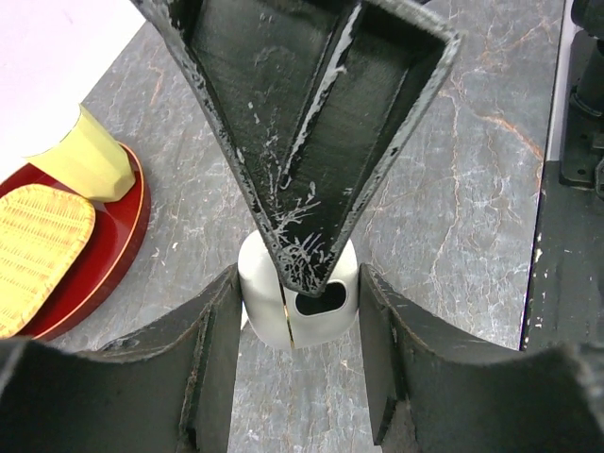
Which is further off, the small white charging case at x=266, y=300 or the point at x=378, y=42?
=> the small white charging case at x=266, y=300
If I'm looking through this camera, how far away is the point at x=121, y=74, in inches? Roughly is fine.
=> 26 inches
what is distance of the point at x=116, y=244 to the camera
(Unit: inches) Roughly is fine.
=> 17 inches
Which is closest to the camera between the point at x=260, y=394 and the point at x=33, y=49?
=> the point at x=260, y=394
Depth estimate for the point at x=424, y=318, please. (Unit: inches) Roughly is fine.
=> 4 inches
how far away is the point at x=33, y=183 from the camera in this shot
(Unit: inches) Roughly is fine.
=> 21 inches
